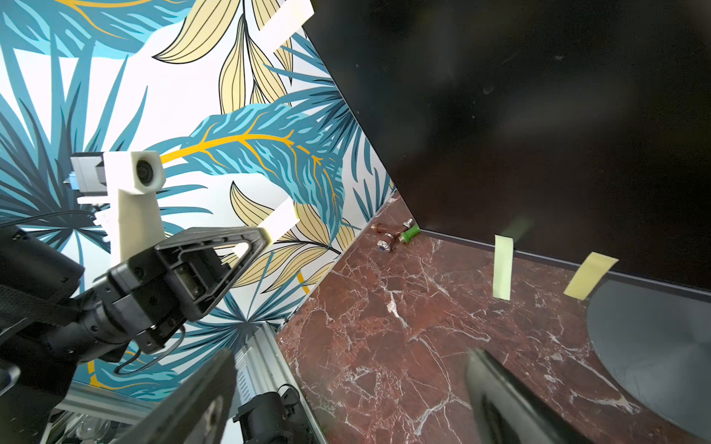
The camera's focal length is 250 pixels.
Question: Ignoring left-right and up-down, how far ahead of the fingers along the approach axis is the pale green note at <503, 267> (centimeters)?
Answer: Roughly 18.9 cm.

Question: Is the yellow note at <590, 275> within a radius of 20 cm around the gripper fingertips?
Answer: no

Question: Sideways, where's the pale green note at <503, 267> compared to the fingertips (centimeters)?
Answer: 18.7 cm to the right, roughly.

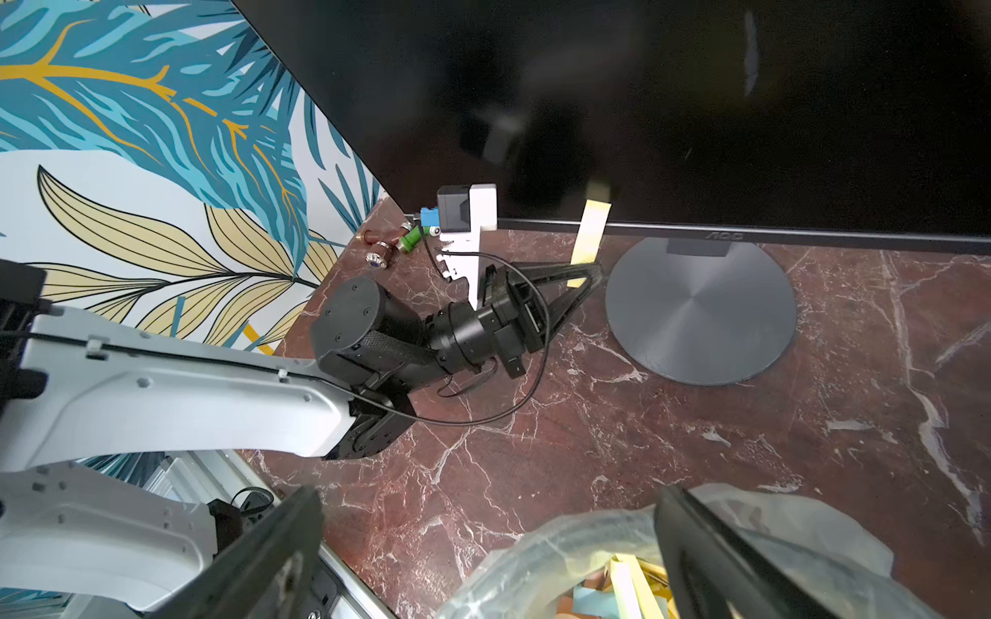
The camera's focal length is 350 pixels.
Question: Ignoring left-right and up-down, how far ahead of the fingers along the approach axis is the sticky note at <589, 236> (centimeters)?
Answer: Roughly 24.4 cm.

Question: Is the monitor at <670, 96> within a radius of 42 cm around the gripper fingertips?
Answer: yes

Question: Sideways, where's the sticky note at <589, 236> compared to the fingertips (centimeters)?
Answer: 8.9 cm to the right, roughly.

